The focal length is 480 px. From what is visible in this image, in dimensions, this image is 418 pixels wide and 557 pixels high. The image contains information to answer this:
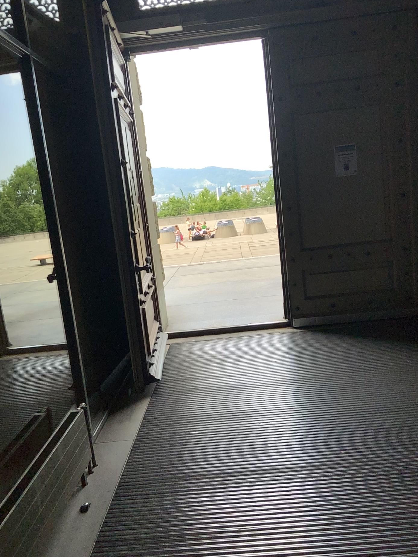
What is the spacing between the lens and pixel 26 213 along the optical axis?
3.52 meters

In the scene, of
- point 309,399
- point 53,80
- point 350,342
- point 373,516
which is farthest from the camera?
point 350,342

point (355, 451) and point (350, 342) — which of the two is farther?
point (350, 342)

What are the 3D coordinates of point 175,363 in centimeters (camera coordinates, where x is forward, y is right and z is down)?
(428, -29, 75)

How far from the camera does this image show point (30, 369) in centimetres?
369

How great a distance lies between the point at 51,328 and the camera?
12.0 ft

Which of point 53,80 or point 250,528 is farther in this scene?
point 53,80

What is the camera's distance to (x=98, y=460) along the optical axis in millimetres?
2785

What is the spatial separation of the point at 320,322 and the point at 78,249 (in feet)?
8.21

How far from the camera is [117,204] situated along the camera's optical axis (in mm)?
3443

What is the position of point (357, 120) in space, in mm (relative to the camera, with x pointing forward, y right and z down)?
(4636, 1426, -1519)

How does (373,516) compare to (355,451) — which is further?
(355,451)

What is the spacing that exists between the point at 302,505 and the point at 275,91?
12.3 feet

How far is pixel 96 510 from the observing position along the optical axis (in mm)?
2347

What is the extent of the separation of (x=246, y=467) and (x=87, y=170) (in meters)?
2.76

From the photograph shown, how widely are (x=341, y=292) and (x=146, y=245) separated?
2033 millimetres

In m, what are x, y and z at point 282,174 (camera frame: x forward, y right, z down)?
(4.74, 0.72, -1.02)

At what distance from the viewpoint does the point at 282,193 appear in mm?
4772

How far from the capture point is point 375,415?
295cm

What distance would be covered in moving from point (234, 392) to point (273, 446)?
83 cm

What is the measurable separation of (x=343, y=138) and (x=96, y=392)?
10.7 feet

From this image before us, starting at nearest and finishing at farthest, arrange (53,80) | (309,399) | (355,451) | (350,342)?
1. (355,451)
2. (309,399)
3. (53,80)
4. (350,342)

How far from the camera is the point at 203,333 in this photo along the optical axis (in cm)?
496
